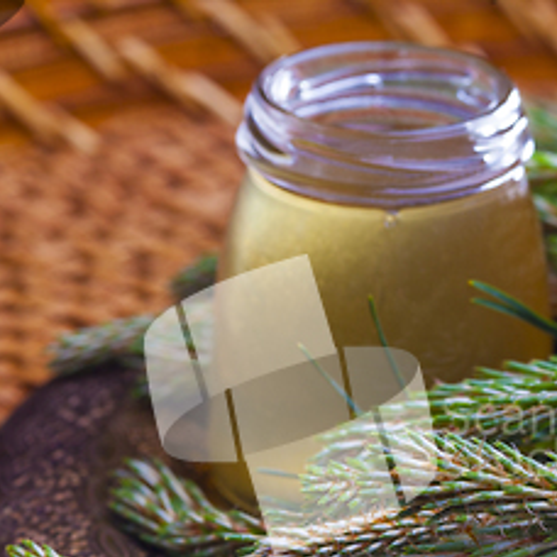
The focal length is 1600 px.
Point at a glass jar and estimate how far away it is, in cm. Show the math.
Pixel: (396, 203)
Opposite edges: (304, 52), (494, 365)
Size in pixels = sqrt((494 - 304)**2 + (365 - 52)**2) = 366 px
Actual size ~ 6.7 cm
Depth = focal length * actual size / size in pixels = 1600 * 6.7 / 366 = 29.3 cm
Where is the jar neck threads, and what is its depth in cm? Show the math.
Pixel: (384, 125)
Opposite edges: (243, 120), (526, 128)
Size in pixels = sqrt((526 - 243)**2 + (128 - 120)**2) = 283 px
Actual size ~ 5.2 cm
Depth = focal length * actual size / size in pixels = 1600 * 5.2 / 283 = 29.4 cm
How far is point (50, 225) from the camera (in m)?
0.41
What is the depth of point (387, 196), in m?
0.29
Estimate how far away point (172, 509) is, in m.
0.30
